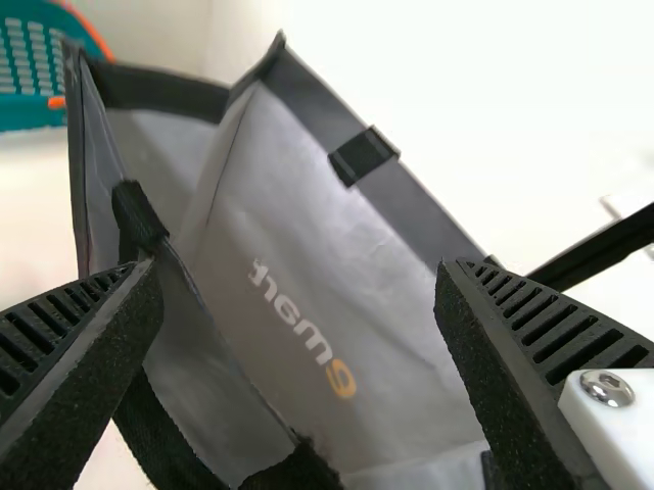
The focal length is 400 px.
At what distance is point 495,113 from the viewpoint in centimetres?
52.7

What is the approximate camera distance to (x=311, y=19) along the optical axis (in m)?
0.711

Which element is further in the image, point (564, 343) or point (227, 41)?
point (227, 41)

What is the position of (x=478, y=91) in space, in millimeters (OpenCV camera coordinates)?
(202, -205, 535)

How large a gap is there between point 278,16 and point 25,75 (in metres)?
0.442

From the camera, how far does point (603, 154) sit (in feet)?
1.482

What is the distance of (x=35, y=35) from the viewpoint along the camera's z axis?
61.8 centimetres

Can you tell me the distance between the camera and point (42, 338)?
7.8 centimetres

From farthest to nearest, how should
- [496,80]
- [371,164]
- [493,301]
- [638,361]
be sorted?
[496,80], [371,164], [493,301], [638,361]

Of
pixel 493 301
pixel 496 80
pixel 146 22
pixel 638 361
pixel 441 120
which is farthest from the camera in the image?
pixel 146 22

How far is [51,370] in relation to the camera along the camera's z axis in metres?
0.070

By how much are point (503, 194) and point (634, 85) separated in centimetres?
18.5

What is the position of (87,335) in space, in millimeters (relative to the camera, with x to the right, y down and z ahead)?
(-48, 18, 80)

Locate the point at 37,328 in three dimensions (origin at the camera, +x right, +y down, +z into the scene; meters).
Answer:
(-0.058, 0.017, 0.079)

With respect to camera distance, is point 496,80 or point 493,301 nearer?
point 493,301

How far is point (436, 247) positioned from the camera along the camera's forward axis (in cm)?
24.8

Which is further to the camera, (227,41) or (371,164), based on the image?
(227,41)

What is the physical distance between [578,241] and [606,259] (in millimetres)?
36

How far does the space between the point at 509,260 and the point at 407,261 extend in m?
0.379

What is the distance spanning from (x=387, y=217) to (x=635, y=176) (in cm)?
35.0

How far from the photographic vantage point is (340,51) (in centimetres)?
68.4

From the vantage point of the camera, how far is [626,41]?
40.9cm

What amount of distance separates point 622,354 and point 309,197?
0.727 feet
